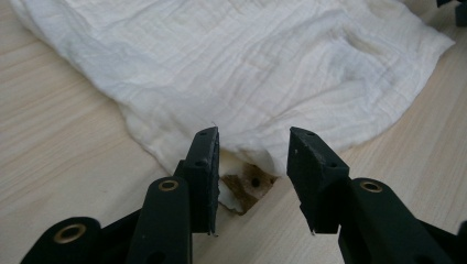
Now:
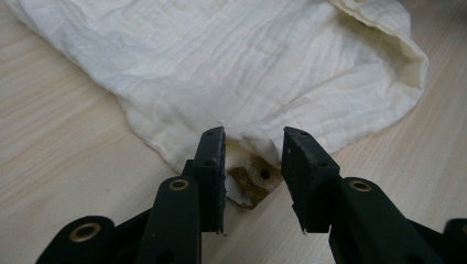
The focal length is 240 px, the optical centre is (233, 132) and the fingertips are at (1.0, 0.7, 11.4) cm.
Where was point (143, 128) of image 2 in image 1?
[142, 133]
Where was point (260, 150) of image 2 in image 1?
[254, 157]
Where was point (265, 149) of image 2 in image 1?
[259, 156]
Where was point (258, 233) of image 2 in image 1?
[246, 236]
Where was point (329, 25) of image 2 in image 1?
[318, 44]
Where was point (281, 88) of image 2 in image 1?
[272, 101]
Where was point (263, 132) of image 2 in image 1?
[257, 140]
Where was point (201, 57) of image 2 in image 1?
[198, 69]
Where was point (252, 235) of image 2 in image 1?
[241, 238]
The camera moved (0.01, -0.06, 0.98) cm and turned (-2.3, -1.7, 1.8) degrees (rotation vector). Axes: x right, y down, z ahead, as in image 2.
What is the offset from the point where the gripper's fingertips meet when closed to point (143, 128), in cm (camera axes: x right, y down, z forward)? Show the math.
In image 1: (142, 133)
Lens distortion: small
Without the rotation = (142, 133) rotated by (2.3, 1.7, -1.8) degrees = (150, 126)
Shift in x = 150 - 143 = 7 px, too small to triangulate
Depth ≈ 14.0 cm
Right of the camera = (x - centre x) · depth / focal length = (143 - 233) · 14.0 / 240 = -5.2 cm
Down from the camera = (y - centre y) · depth / focal length = (128 - 132) · 14.0 / 240 = -0.2 cm
From the fingertips = (right, down, depth) - fingertips = (-5.2, -0.2, 14.0) - (1.0, 0.7, 11.4) = (-6.2, -0.9, 2.6) cm
Is that point where the fingertips would close? no
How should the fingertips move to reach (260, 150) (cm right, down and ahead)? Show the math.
In image 1: (254, 157)
Lens distortion: small
Without the rotation = (254, 157) rotated by (2.3, 1.7, -1.8) degrees = (262, 147)
Shift in y = 147 - 150 = -3 px, too small to triangulate
Depth ≈ 11.4 cm
Right of the camera = (x - centre x) · depth / focal length = (260 - 233) · 11.4 / 240 = 1.3 cm
Down from the camera = (y - centre y) · depth / focal length = (150 - 132) · 11.4 / 240 = 0.9 cm
From the fingertips = (right, down, depth) - fingertips = (1.3, 0.9, 11.4) - (1.0, 0.7, 11.4) = (0.3, 0.2, 0.0) cm
Is that point where the fingertips would close? yes
